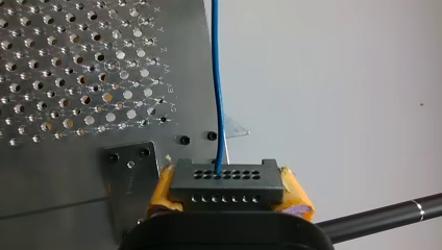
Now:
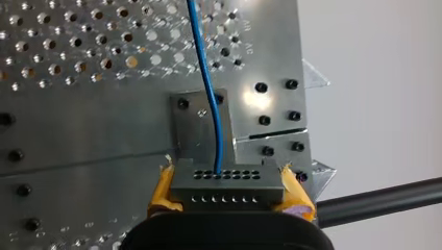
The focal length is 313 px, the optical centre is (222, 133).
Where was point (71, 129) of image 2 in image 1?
[14, 182]
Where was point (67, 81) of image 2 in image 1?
[11, 142]
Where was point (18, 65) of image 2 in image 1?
out of view
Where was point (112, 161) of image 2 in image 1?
[50, 210]
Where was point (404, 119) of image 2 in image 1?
[324, 161]
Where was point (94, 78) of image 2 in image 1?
[35, 139]
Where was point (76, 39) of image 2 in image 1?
[21, 105]
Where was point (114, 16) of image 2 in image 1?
[52, 86]
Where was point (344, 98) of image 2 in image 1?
[266, 145]
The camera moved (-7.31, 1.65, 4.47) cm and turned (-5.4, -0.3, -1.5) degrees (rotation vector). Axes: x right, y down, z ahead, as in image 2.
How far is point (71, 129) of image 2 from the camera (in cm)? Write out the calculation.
In image 1: (14, 182)
Lens distortion: small
Corrected for the turn = (14, 182) rotated by (5.4, 0.3, 1.5) degrees = (17, 147)
Shift in x = 17 − 71 = -54 px
Pixels from centre = 17 − 222 = -205 px
Depth = (focal length × move right − pixels from centre × move ahead) ÷ shift = (313 × (-7.31) − (-205) × 4.47) ÷ (-54) = (-2288.03 − (-916.35)) ÷ (-54) = -1371.68 ÷ (-54) = 25.4 cm
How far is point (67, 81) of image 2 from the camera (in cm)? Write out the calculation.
In image 1: (11, 142)
Lens distortion: small
Corrected for the turn = (11, 142) rotated by (5.4, 0.3, 1.5) degrees = (13, 107)
Shift in x = 13 − 67 = -54 px
Pixels from centre = 13 − 222 = -209 px
Depth = (focal length × move right − pixels from centre × move ahead) ÷ shift = (313 × (-7.31) − (-209) × 4.47) ÷ (-54) = (-2288.03 − (-934.23)) ÷ (-54) = -1353.8 ÷ (-54) = 25.1 cm
